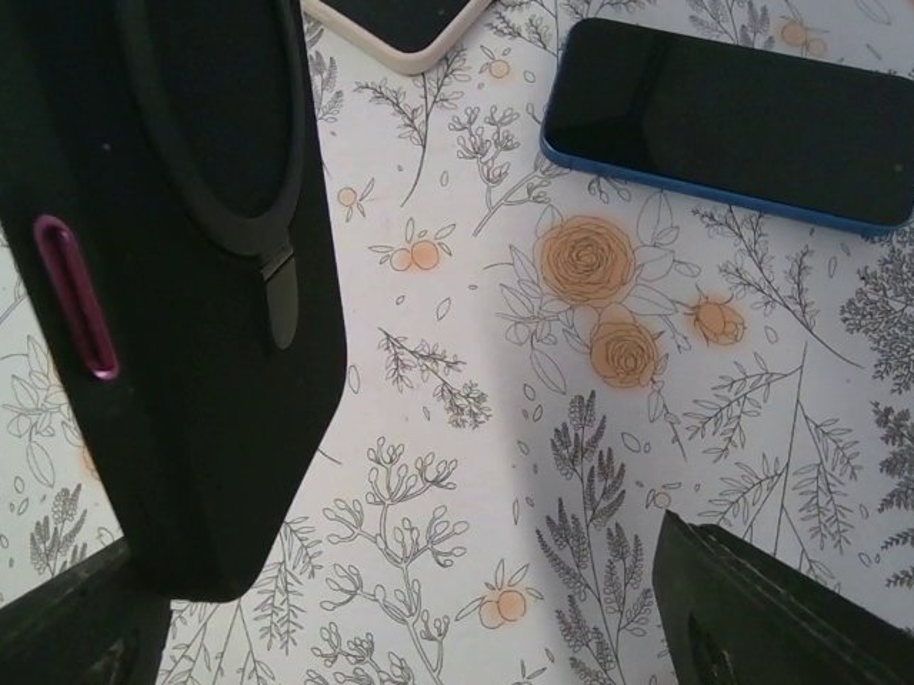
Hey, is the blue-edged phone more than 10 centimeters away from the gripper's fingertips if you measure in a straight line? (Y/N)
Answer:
Y
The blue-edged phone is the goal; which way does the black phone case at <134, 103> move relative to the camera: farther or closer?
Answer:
farther
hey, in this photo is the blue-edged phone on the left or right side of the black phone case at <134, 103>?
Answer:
right
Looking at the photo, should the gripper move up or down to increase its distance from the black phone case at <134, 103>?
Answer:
down
